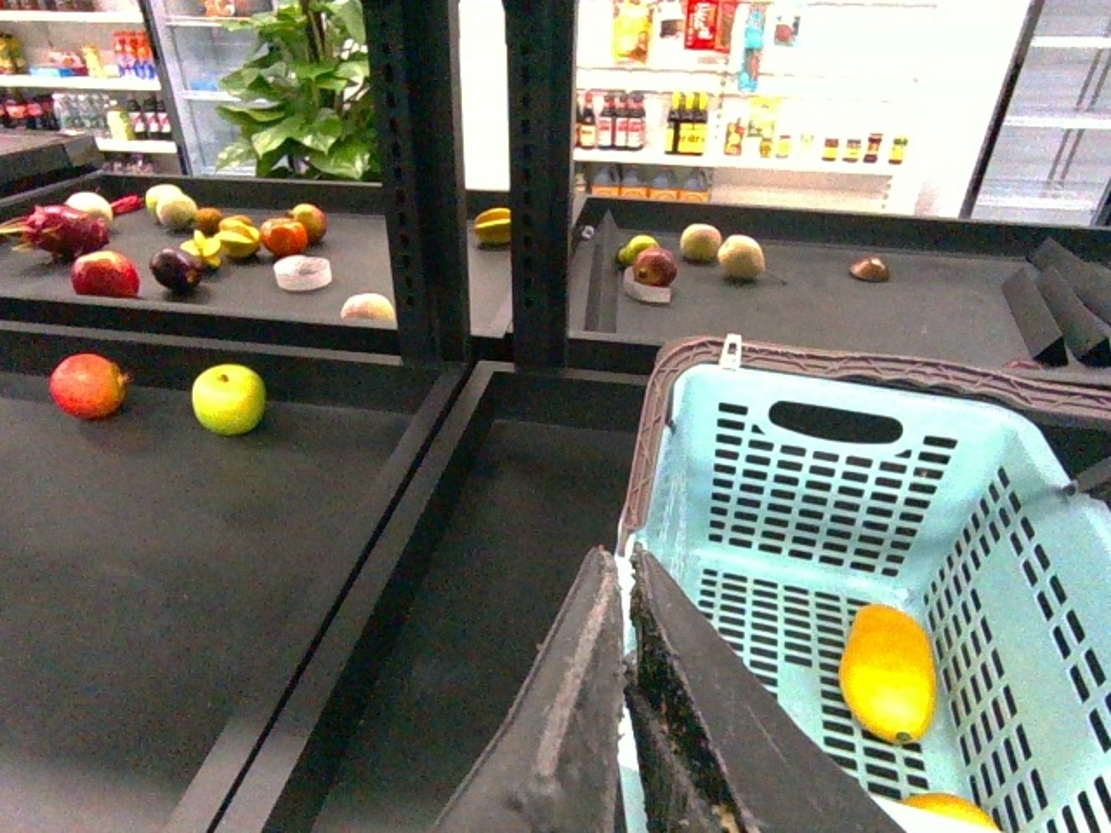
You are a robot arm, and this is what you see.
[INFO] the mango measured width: 6.6 cm.
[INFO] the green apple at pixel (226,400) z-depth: 81.6 cm.
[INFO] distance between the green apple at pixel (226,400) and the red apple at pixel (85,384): 19.4 cm.
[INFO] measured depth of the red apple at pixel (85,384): 84.7 cm.
